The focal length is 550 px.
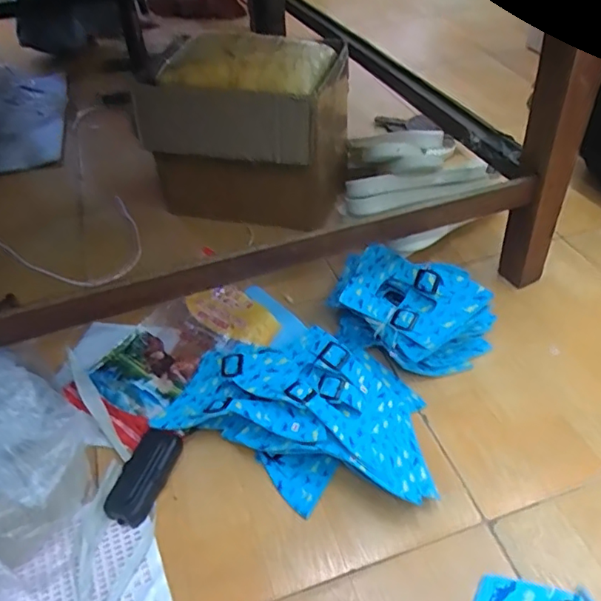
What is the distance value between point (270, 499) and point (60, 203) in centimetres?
90.5

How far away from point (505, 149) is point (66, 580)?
801 millimetres

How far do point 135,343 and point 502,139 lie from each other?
2.097 feet

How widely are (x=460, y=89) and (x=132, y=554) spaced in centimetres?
132.5

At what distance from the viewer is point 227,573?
0.578 metres

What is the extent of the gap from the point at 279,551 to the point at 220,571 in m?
0.065

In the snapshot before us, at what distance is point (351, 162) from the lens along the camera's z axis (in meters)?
1.133

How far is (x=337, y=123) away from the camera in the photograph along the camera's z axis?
41.06 inches

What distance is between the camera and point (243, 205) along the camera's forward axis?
985mm

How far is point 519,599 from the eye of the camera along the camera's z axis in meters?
0.263

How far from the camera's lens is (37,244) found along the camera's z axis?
101.0 centimetres

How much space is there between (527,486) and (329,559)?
240mm

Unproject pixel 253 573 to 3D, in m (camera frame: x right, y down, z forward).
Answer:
(-0.049, 0.286, 0.576)

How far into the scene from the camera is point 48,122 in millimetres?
1479

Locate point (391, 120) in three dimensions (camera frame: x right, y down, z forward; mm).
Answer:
(220, -435, 1331)

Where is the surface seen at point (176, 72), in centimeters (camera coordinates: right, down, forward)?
(-20.6, -37.8, 91.7)

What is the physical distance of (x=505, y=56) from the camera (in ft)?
5.735

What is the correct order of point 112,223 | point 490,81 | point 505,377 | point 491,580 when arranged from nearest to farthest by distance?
point 491,580, point 505,377, point 112,223, point 490,81

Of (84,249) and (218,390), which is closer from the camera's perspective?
(218,390)

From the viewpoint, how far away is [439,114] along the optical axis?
0.928m

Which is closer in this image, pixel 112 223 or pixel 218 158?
pixel 218 158

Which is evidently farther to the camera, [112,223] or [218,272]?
[112,223]

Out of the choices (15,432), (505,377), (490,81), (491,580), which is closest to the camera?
(491,580)
